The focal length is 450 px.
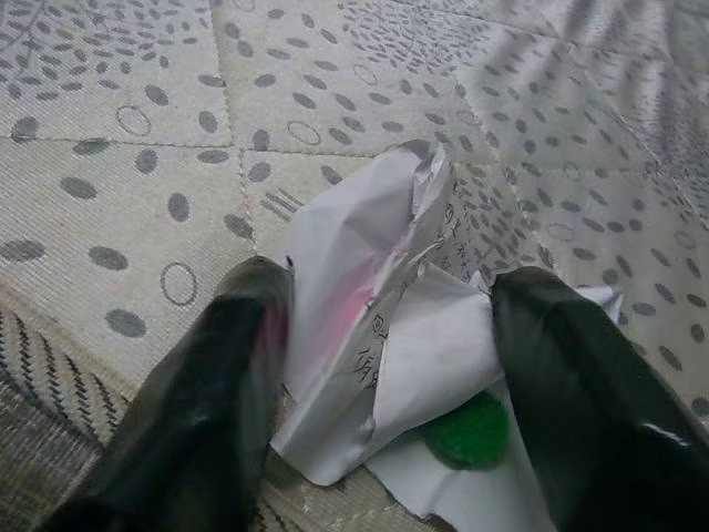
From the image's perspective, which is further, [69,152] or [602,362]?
[69,152]

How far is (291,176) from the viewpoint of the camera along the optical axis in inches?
4.91

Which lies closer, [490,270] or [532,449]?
[532,449]

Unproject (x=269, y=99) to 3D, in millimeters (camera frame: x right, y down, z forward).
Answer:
(-26, -51, 139)

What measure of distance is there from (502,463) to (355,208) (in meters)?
0.063

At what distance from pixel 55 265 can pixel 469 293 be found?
0.090m

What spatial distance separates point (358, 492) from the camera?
8.4 centimetres

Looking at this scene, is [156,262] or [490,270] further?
[490,270]

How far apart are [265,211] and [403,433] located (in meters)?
0.063

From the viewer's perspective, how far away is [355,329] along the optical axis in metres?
0.089

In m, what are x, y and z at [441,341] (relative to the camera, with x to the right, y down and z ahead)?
(0.018, 0.017, 0.095)

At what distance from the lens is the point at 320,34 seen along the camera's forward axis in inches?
6.61

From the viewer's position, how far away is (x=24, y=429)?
78 millimetres

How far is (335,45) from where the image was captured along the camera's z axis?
0.167m

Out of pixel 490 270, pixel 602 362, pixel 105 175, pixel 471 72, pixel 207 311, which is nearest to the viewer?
pixel 602 362

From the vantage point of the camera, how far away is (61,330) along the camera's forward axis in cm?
8.6

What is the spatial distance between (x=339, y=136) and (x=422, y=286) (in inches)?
2.43

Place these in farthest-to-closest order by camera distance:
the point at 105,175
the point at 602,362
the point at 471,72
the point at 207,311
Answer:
the point at 471,72 > the point at 105,175 > the point at 207,311 > the point at 602,362

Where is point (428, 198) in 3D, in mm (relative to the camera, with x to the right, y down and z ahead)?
(17, -15, 107)

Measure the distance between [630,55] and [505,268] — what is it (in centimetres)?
22.0

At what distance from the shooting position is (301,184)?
12.4 cm

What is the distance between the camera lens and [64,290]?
0.089 metres
